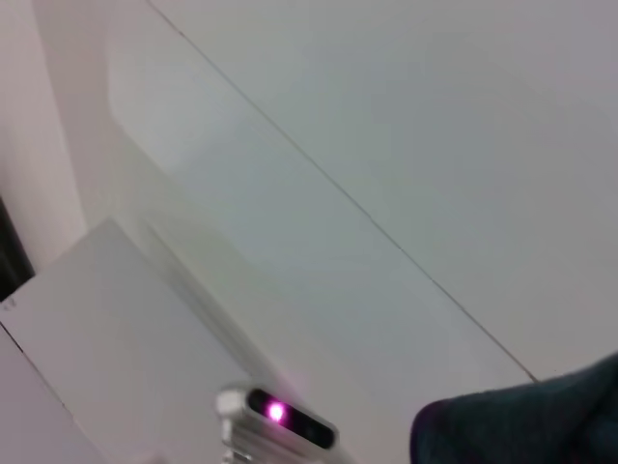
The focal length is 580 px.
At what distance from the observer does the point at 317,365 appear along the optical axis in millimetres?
1066

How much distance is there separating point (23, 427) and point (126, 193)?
56.0 cm

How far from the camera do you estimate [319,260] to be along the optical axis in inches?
32.76

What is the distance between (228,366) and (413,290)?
73.5cm

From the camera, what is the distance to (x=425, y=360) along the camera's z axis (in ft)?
2.534

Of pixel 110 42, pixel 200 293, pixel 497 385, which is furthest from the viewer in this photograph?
pixel 200 293

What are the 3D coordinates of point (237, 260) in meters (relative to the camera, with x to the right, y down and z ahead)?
(-0.143, 0.048, 1.061)

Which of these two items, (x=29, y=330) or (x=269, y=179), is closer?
(x=269, y=179)

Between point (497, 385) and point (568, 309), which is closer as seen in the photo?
point (568, 309)

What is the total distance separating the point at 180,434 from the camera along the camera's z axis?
1.299 m

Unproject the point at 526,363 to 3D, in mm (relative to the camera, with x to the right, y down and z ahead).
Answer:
(225, 138, 629)

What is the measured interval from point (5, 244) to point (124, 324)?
2.049 meters

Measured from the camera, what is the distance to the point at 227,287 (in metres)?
1.183

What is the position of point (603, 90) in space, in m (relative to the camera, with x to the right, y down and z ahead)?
(0.204, -0.102, 0.417)

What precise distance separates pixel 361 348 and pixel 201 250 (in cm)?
43.2

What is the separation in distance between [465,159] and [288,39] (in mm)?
226

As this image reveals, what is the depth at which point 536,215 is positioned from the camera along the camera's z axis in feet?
1.671

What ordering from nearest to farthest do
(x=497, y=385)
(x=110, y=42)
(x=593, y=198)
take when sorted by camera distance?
(x=593, y=198)
(x=497, y=385)
(x=110, y=42)

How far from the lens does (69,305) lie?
1371 mm

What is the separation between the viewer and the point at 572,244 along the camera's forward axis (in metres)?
0.500

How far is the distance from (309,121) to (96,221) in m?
1.157

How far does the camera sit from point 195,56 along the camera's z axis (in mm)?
759
